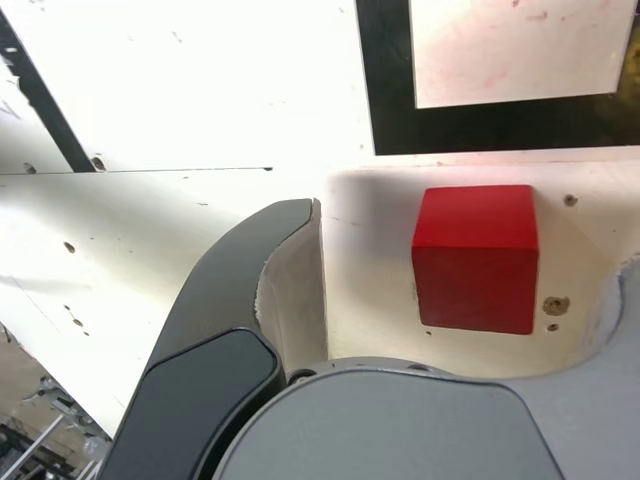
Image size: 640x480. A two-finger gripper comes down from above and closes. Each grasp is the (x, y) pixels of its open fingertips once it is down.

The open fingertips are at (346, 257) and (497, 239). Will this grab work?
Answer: No

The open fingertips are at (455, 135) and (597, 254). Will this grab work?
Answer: No

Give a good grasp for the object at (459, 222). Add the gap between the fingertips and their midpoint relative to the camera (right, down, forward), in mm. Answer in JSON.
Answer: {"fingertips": [[399, 240], [566, 241]], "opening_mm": 62, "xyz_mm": [64, 0, 157]}

